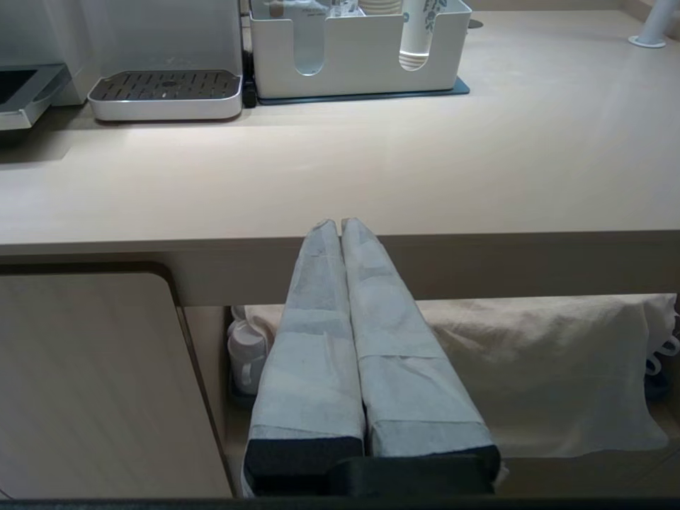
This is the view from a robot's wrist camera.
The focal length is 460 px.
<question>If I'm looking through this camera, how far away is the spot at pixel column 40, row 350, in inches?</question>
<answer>20 in</answer>
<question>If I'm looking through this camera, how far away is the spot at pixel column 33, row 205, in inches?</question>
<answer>17 in</answer>
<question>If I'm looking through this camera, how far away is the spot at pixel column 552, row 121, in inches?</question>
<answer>24 in</answer>
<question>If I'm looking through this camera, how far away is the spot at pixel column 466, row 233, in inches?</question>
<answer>17 in</answer>
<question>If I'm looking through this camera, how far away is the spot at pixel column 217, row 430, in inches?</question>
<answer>27 in</answer>
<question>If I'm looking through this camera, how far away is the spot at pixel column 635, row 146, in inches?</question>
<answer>23 in</answer>
